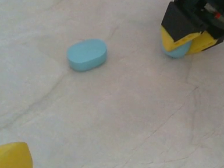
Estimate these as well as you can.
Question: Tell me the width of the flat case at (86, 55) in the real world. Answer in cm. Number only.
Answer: 5.6

